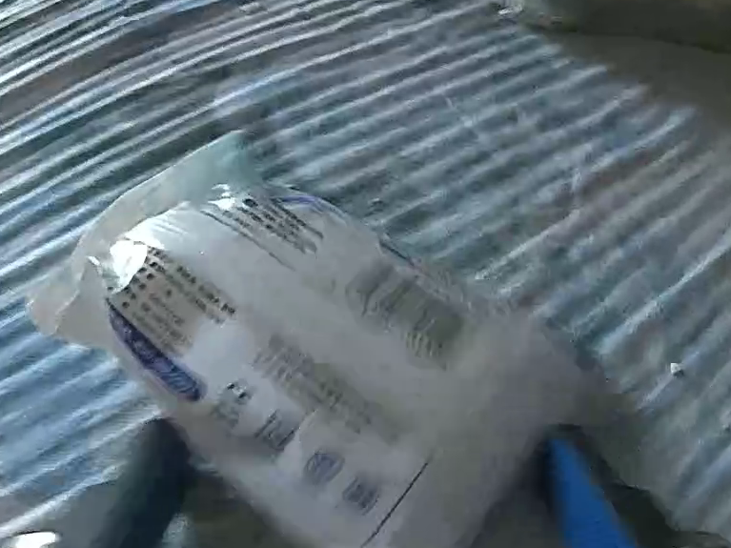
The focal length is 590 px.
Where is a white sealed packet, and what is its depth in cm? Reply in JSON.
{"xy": [303, 355], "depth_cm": 10.3}
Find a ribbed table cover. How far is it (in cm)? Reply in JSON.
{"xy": [169, 11], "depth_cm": 20.6}
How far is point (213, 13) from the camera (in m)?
0.206
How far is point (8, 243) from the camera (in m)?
0.148
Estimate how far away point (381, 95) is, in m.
0.179
